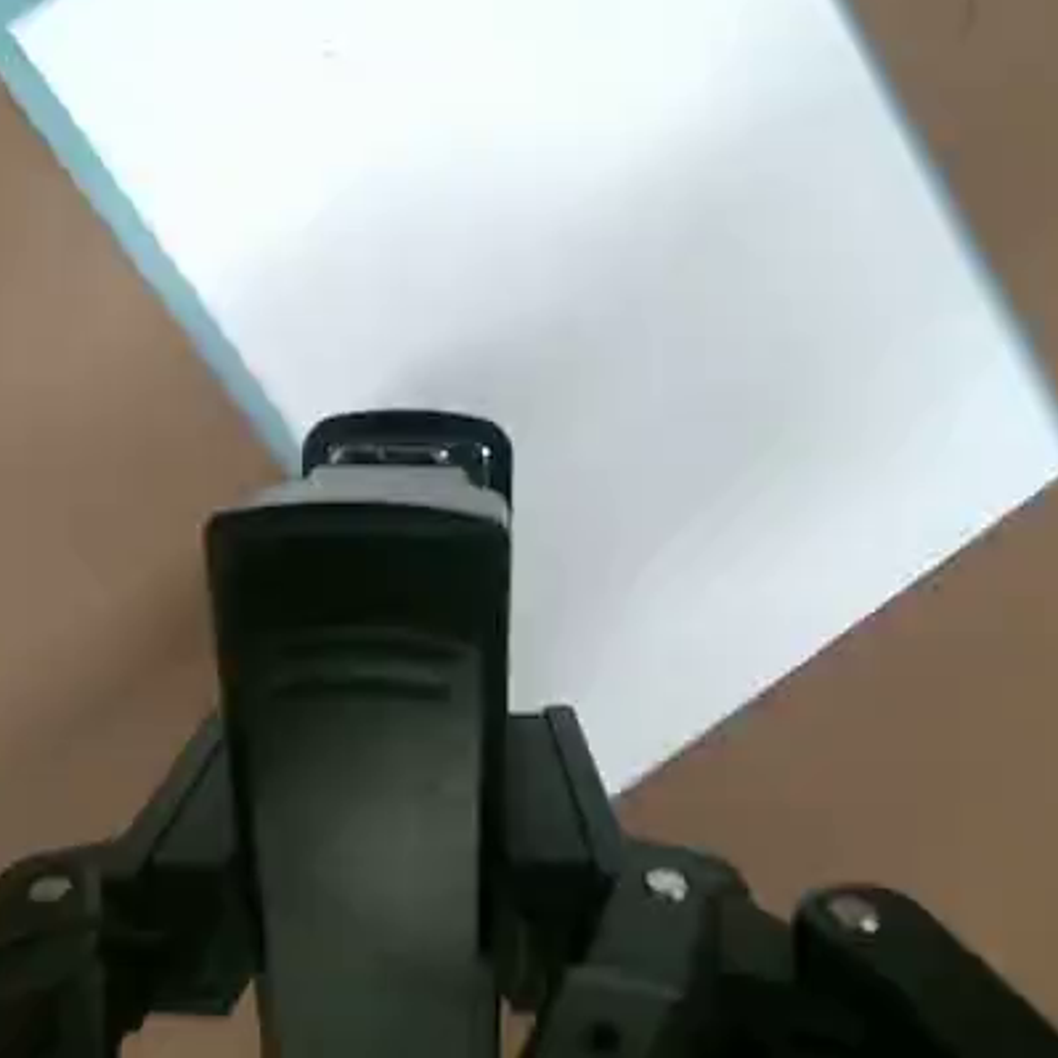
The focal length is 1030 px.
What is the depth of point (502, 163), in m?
0.305
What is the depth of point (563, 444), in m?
0.320
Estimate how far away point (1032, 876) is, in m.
0.372
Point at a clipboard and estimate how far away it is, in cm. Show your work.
Position in the image: (841, 409)
Edges: (251, 423), (844, 8)
Apparent size = sqrt((844 - 251)^2 + (423 - 8)^2) = 724 px
Actual size ≈ 22.1 cm
Depth = focal length * actual size / apparent size = 1030 * 22.1 / 724 = 31.4 cm
